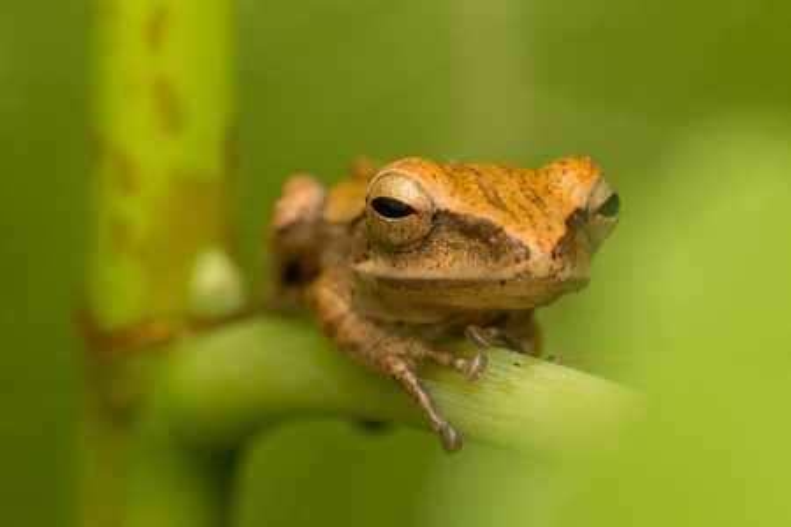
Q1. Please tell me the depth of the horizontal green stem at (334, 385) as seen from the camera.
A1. 8.7 cm

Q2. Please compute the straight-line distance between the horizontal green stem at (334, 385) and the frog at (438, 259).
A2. 1.1 cm

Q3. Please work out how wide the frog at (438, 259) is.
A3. 1.8 cm

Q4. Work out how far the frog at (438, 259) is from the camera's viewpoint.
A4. 9.2 cm

